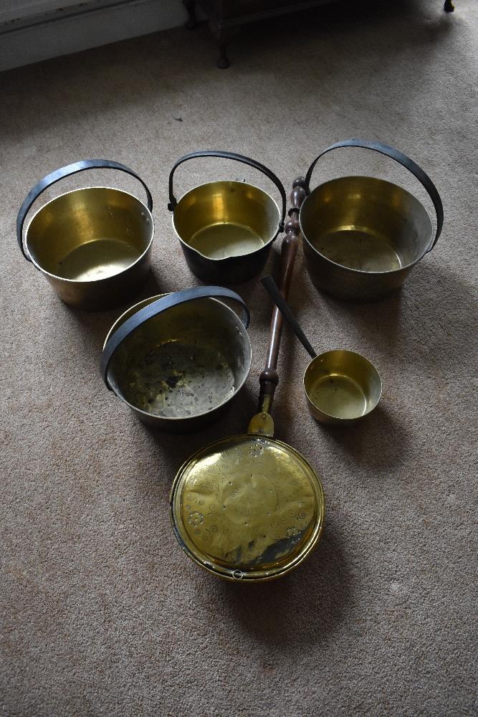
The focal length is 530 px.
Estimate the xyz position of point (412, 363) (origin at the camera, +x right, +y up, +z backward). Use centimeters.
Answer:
(50, -2, -151)

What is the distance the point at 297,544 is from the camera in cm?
112

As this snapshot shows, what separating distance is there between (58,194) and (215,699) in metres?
1.63

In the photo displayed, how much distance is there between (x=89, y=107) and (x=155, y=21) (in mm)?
620

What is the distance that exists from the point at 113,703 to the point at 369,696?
522 millimetres

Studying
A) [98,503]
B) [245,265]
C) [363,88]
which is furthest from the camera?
[363,88]

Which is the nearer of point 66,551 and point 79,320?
point 66,551

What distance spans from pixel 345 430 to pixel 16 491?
0.85 m

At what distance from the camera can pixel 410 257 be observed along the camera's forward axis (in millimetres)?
1618

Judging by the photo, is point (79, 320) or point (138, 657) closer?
point (138, 657)

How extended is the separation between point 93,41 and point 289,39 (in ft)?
2.89

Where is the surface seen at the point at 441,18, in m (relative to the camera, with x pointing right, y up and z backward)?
(0.97, 1.63, -2.54)

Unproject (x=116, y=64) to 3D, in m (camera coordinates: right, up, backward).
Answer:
(-0.54, 1.29, -2.32)

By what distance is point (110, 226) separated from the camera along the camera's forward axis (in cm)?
169

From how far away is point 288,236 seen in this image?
162 centimetres

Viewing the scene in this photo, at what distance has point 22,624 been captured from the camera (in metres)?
1.15

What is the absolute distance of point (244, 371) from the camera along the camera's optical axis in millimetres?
1293

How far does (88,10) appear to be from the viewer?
7.39 ft

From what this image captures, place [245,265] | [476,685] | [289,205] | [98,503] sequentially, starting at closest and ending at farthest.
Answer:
[476,685], [98,503], [245,265], [289,205]

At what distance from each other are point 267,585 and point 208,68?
2104 millimetres

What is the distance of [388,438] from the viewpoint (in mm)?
1379

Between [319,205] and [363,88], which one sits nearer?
[319,205]

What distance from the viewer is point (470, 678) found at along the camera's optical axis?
110 cm
